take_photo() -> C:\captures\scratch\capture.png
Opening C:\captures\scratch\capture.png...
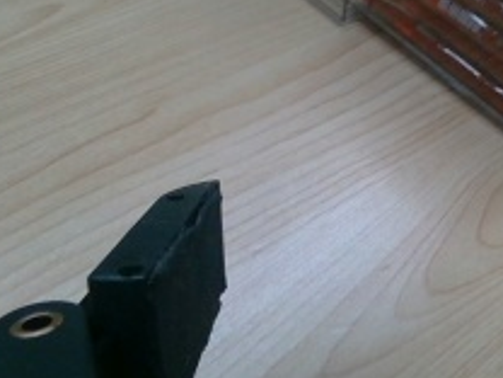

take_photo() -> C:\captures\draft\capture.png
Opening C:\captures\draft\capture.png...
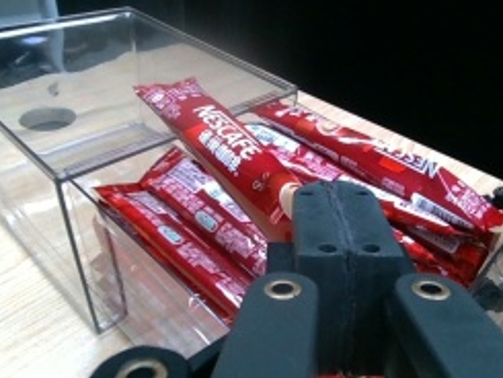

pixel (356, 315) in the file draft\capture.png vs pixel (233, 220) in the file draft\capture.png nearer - pixel (356, 315) in the file draft\capture.png
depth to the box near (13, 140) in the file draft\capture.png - 215 mm
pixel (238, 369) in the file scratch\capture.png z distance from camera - 154 mm
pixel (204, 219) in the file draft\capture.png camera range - 201 mm
